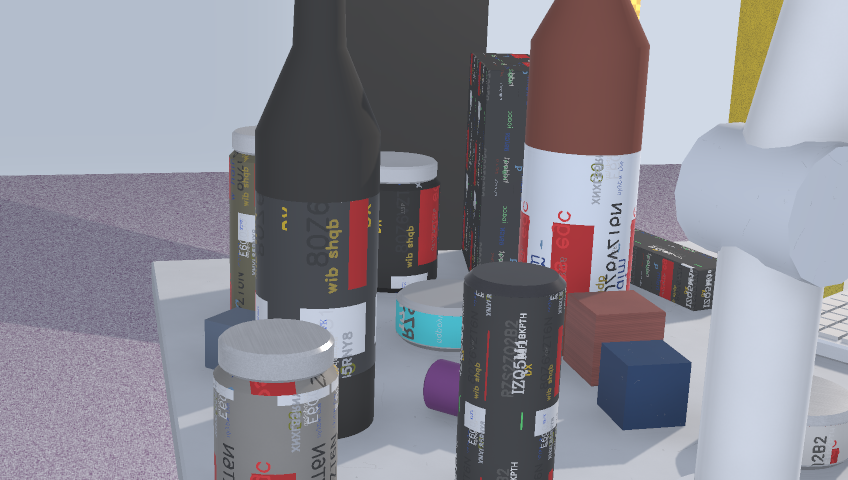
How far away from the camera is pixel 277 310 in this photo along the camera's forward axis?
26.47 inches

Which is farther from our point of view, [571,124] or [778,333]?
[571,124]

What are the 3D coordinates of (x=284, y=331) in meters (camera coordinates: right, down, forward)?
(-0.073, 0.048, 0.588)

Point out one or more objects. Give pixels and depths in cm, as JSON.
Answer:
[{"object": "jar", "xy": [275, 402], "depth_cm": 55.6}]

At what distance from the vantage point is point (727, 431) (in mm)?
523

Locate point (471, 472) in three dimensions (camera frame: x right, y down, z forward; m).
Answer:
(0.025, 0.122, 0.587)

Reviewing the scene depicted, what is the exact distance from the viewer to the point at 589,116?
802 mm

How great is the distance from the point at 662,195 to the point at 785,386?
450.6 cm

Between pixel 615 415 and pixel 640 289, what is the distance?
0.315 meters

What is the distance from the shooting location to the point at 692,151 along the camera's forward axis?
1.715 ft

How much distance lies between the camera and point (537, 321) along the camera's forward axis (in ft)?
1.836

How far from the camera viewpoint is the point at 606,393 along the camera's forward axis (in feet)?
2.440

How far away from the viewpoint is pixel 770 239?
0.480 metres

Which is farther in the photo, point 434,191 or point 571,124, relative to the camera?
point 434,191

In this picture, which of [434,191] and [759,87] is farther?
[434,191]

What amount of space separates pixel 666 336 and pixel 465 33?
6.033ft

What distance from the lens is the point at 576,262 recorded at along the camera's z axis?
2.722 feet

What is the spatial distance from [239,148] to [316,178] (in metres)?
0.227
